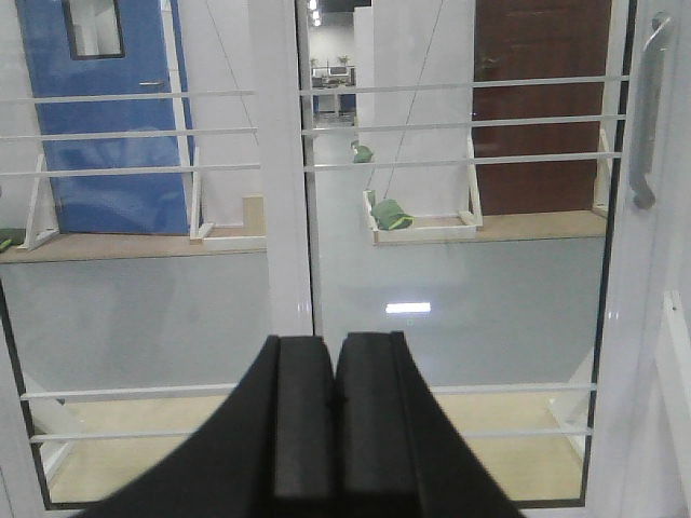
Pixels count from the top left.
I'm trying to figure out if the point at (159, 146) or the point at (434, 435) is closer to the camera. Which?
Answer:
point at (434, 435)
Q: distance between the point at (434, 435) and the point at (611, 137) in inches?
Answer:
42.5
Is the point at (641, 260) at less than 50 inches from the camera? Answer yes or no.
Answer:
yes
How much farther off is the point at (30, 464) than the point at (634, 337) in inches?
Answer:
7.6
